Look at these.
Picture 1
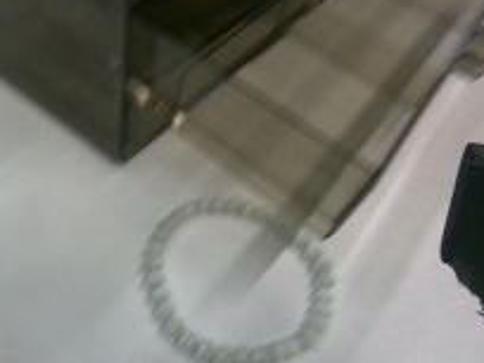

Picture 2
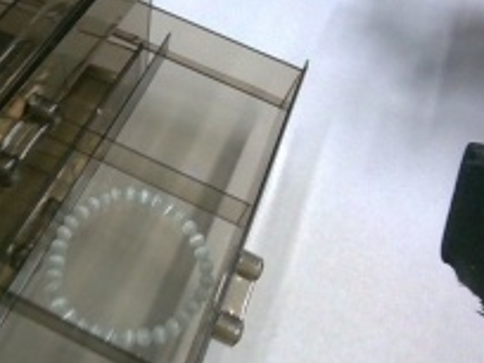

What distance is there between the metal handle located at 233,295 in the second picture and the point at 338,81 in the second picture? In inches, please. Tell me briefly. roughly 7.2 inches
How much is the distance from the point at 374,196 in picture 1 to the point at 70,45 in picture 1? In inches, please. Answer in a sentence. That's roughly 5.2 inches.
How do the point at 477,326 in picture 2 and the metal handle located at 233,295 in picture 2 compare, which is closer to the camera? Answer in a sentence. The metal handle located at 233,295 in picture 2 is nearer the lens.
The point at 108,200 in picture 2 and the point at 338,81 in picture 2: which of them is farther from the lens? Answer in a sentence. My answer is the point at 338,81 in picture 2.
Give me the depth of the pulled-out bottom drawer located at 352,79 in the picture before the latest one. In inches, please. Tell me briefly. About 10.5 inches.
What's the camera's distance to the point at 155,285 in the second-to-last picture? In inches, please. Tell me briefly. Looks like 6.8 inches.
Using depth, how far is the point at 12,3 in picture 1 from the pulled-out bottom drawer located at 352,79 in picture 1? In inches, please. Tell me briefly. 6.5 inches or so.
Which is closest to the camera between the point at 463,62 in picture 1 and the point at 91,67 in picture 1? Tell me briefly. The point at 91,67 in picture 1, I think.
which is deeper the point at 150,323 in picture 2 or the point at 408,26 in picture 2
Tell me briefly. The point at 408,26 in picture 2, by depth.
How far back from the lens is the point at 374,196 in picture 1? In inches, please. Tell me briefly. 8.7 inches, roughly.
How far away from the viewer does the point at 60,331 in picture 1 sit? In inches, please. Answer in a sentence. Its depth is about 6.2 inches.
